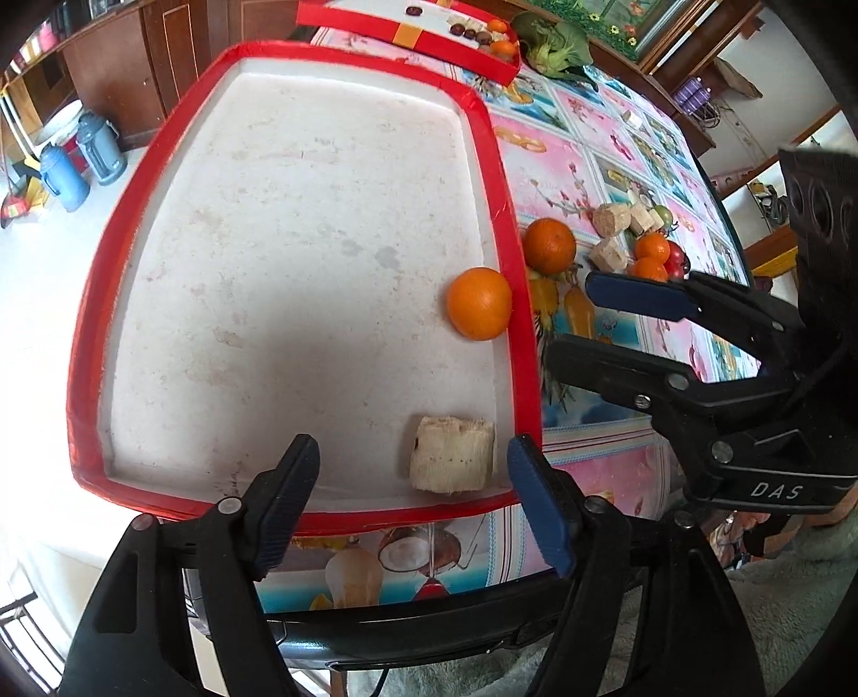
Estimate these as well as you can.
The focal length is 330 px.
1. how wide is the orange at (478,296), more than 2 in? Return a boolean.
False
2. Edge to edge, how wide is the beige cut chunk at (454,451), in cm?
Just about 3.3 cm.
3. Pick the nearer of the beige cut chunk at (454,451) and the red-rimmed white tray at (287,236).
The beige cut chunk is closest.
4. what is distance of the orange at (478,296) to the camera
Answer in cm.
The orange at (478,296) sits about 14.9 cm away.
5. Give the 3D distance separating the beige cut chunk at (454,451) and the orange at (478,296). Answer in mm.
Around 71 mm, point to point.
